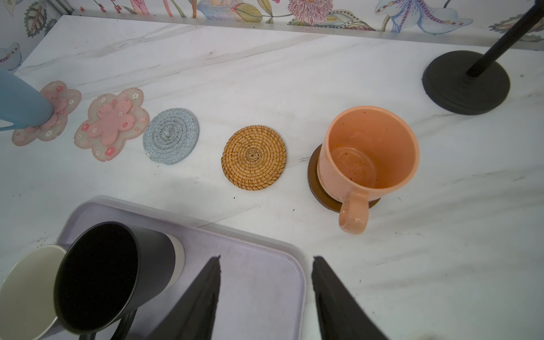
- What depth would a depth sensor at the camera report for the peach mug at (371, 150)?
- Looks like 10.1in.
- How far is the dark brown coaster at (316, 188) from me, looking through this camera?
- It's roughly 10.9in from the lens.
- Point (321, 24) and point (350, 284): which is further from the camera?
- Point (321, 24) is farther.
- Does the camera see point (92, 91) from a shorter distance than point (211, 134)? True or false?
- False
- Estimate the distance that separates the dark brown coaster at (316, 188) and the peach mug at (371, 150).
- Around 3.4in.
- What is the distance between the camera and point (136, 44)?
- It's roughly 18.1in from the lens.
- Tell me the distance between the camera and point (306, 322).
- 9.2in, roughly.
